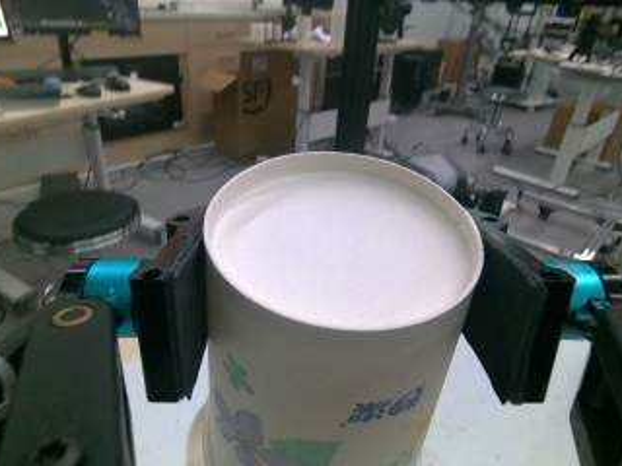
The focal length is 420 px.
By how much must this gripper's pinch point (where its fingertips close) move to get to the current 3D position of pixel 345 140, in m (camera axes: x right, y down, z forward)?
(0.111, -0.326, 1.351)

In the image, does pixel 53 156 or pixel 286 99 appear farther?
pixel 286 99

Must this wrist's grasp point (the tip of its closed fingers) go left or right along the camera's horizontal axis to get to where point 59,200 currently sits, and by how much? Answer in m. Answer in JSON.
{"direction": "left", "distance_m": 0.704}

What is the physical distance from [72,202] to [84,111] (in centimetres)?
30.6

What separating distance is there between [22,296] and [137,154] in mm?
1416

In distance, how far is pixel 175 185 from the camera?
2.28m

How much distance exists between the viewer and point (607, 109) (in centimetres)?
283.5

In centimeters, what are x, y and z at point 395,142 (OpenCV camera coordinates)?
(61.9, -66.7, 314.2)

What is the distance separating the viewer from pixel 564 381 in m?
0.43

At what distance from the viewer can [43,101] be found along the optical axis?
48.03 inches

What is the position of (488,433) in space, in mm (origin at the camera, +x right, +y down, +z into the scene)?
(154, 174, 370)

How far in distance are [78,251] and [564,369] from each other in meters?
1.00

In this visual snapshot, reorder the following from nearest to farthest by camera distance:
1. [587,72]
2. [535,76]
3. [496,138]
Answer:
[587,72] → [496,138] → [535,76]

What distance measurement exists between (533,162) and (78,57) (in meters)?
2.88

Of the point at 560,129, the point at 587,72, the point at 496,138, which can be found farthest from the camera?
the point at 496,138

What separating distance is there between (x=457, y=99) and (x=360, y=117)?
3.29 m

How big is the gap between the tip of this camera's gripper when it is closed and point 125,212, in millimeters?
1113

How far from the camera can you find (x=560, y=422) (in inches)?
15.19

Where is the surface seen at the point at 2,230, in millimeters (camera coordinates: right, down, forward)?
(-1347, -13, 1775)

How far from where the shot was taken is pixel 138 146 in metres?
2.53

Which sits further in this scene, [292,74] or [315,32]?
[292,74]

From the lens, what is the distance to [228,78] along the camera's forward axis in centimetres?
239.2

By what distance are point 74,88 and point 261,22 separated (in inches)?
49.42

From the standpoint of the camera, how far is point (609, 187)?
8.620ft

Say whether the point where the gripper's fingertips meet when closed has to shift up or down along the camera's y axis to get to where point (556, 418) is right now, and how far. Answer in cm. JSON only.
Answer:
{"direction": "down", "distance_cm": 16.1}

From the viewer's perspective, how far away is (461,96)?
14.198ft

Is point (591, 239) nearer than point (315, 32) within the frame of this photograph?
Yes
